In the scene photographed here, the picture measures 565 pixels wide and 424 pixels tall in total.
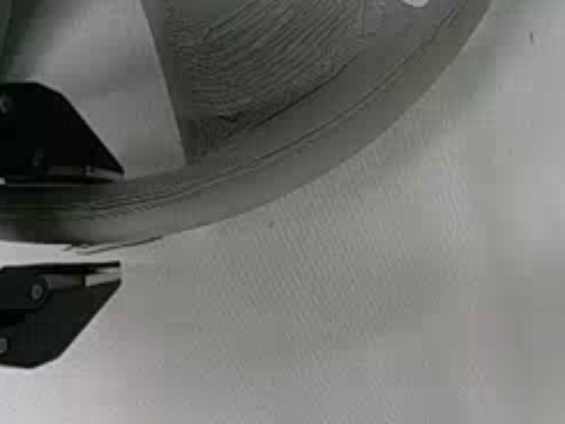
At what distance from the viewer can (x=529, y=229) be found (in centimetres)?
17.6

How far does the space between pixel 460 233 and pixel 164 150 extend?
10.9 cm

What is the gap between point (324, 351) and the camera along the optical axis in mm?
174

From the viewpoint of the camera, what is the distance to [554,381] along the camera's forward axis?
0.171 m

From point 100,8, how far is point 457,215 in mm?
149

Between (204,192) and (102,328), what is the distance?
74 millimetres

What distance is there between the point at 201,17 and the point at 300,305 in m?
0.106

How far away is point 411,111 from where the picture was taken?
0.181 metres

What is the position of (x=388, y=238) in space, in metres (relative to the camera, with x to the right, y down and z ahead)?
(0.038, 0.010, 0.177)

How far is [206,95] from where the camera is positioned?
176 millimetres

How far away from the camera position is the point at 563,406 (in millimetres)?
170

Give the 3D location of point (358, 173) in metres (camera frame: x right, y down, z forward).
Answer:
(0.028, -0.014, 0.180)

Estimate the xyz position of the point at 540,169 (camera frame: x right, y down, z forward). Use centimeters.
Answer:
(9.6, -1.6, 17.8)

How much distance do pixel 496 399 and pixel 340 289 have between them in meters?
0.069

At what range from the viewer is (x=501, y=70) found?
0.597 ft

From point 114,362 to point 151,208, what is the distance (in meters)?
0.071

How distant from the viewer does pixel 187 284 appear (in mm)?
177

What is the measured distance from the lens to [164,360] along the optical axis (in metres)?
0.175
